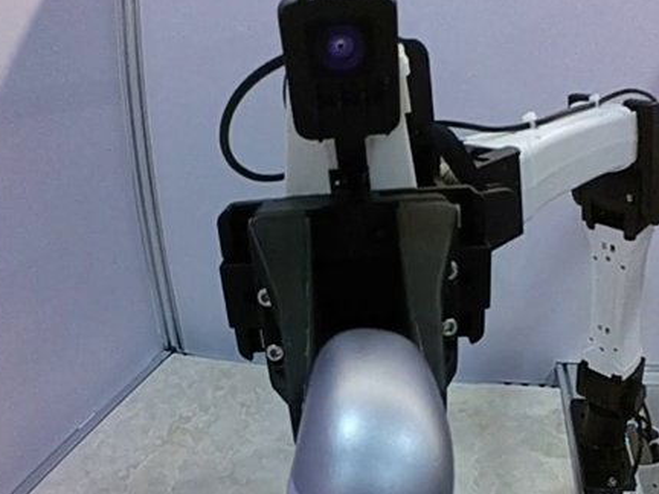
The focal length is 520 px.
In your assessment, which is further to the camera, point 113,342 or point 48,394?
point 113,342

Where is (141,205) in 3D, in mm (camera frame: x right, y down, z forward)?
(-351, -79, 925)

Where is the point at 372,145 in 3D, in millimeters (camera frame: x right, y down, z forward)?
(15, -34, 174)

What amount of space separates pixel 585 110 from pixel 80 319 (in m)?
0.755

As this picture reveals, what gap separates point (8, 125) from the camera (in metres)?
0.611

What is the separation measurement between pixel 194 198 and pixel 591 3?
28.77 inches

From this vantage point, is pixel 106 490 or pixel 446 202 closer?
pixel 446 202

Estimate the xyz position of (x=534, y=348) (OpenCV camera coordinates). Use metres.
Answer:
(0.347, 0.171, 0.821)

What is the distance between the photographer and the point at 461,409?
733 mm

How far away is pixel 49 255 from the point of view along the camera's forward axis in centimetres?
70.2

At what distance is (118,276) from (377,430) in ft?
2.876

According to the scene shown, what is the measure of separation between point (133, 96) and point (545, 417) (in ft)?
2.843

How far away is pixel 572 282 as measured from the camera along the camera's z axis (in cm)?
77.0

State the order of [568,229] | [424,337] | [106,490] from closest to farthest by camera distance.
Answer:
[424,337], [106,490], [568,229]

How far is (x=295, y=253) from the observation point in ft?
0.509

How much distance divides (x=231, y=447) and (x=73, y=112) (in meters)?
0.563

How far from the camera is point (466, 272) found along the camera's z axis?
7.49 inches

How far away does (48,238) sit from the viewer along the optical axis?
2.294ft

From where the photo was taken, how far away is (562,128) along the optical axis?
34.9 centimetres

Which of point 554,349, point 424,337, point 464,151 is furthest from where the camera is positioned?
point 554,349

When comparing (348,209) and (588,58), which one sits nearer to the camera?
(348,209)

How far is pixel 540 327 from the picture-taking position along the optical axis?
0.807 meters

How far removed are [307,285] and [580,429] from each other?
0.643 m
